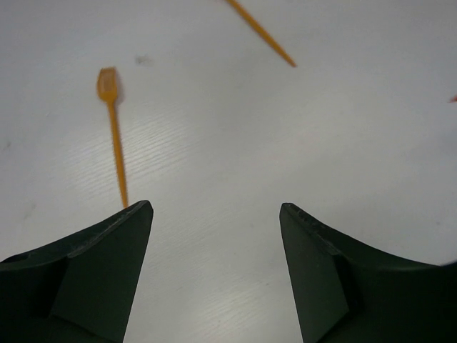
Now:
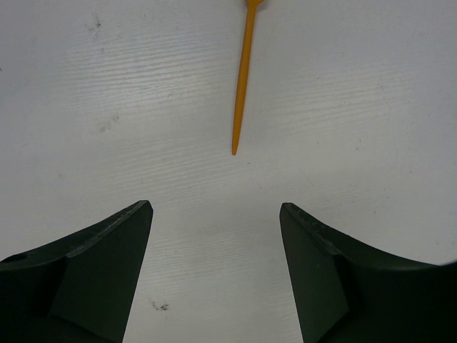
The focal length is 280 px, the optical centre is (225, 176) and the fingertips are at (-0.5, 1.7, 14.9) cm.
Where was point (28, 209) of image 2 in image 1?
out of view
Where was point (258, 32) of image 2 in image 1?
[122, 118]
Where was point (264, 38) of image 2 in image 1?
[127, 121]
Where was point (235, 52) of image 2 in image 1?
[109, 136]
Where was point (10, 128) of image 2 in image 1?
out of view
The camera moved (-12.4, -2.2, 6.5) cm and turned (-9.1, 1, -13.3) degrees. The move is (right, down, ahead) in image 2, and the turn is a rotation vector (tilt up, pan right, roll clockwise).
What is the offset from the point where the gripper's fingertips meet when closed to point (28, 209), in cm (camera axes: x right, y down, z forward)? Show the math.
Match in image 1: out of view, so can't triangulate
Estimated depth ≈ 26.0 cm
Right of the camera ≈ -18.5 cm
Down from the camera ≈ 3.1 cm
Offset = (right, down, depth) - fingertips = (-18.5, 3.1, 26.0) - (-0.5, 1.7, 14.9) = (-18.0, 1.4, 11.1) cm
Between the fingers? no
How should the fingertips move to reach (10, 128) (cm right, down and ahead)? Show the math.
Match in image 1: out of view, so can't triangulate
Estimated depth ≈ 24.9 cm
Right of the camera ≈ -19.4 cm
Down from the camera ≈ -4.3 cm
Offset = (right, down, depth) - fingertips = (-19.4, -4.3, 24.9) - (-0.5, 1.7, 14.9) = (-18.9, -6.0, 10.0) cm
Between the fingers? no
